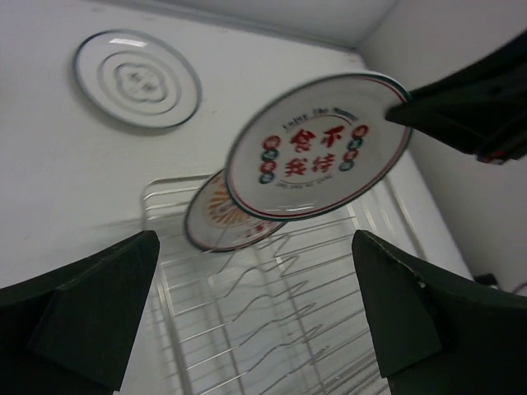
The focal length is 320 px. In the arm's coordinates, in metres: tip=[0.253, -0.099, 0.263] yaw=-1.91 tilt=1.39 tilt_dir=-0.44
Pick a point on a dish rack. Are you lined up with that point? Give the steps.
Dish rack: pixel (264, 317)
Where the gripper would land if it went straight down: (141, 312)
Error right in the picture ≈ 0.158 m
Error up in the picture ≈ 0.007 m
Picture right, in the arm's axes = (cos(yaw), sin(yaw)) = (cos(-1.91), sin(-1.91)) = (-0.333, -0.943)
Picture up, in the arm's axes = (-sin(yaw), cos(yaw)) = (0.943, -0.333)
Move = error right · picture right + error up · picture up = 0.158 · (-0.333, -0.943) + 0.007 · (0.943, -0.333) = (-0.046, -0.151) m
Target = tip + move = (0.253, -0.099) + (-0.046, -0.151) = (0.207, -0.250) m
Length of the move = √((-0.046)² + (-0.151)²) = 0.158 m
Lined up (within 0.02 m)? 0.158 ≥ 0.02, so no
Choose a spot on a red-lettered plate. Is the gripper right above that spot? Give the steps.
Red-lettered plate: pixel (321, 144)
Where the gripper would land if it went straight down: (141, 312)
Error right in the picture ≈ 0.094 m
Error up in the picture ≈ 0.125 m
Picture right, in the arm's axes = (cos(yaw), sin(yaw)) = (cos(-1.91), sin(-1.91)) = (-0.333, -0.943)
Picture up, in the arm's axes = (-sin(yaw), cos(yaw)) = (0.943, -0.333)
Move = error right · picture right + error up · picture up = 0.094 · (-0.333, -0.943) + 0.125 · (0.943, -0.333) = (0.087, -0.130) m
Target = tip + move = (0.253, -0.099) + (0.087, -0.130) = (0.340, -0.229) m
Length of the move = √(0.087² + (-0.130)²) = 0.156 m
Lined up (within 0.02 m)? 0.156 ≥ 0.02, so no
